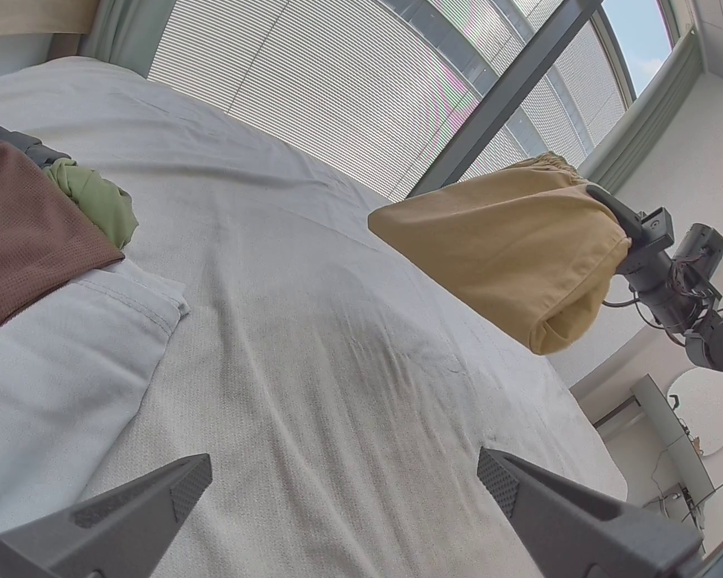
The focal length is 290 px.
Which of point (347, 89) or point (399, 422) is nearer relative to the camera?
point (399, 422)

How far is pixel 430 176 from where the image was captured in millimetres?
1450

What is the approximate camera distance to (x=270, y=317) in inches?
11.45

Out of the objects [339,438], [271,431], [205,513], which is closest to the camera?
[205,513]

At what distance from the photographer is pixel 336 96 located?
3.501ft

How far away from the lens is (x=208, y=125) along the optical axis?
2.051 feet

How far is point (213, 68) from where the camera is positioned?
2.743 feet

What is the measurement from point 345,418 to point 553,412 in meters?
0.642

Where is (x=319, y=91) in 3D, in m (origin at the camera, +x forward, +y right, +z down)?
(1.031, -0.156, -0.796)

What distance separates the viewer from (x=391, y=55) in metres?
1.020

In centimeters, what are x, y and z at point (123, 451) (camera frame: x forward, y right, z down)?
(12.4, -14.3, 9.6)

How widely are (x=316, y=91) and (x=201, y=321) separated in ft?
3.754

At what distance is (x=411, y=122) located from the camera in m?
1.243

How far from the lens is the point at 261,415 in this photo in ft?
0.671

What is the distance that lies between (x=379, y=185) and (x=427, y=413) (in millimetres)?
1267

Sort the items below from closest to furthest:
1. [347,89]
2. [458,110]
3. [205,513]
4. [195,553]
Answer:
[195,553]
[205,513]
[347,89]
[458,110]

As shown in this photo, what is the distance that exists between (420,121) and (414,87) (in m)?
0.161

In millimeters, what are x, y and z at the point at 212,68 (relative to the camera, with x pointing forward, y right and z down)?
(833, -524, -825)

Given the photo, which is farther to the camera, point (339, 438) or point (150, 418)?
point (339, 438)

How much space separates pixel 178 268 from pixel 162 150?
0.291 metres

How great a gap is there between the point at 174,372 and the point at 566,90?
201.2 cm

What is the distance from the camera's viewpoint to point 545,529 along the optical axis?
2.06 inches
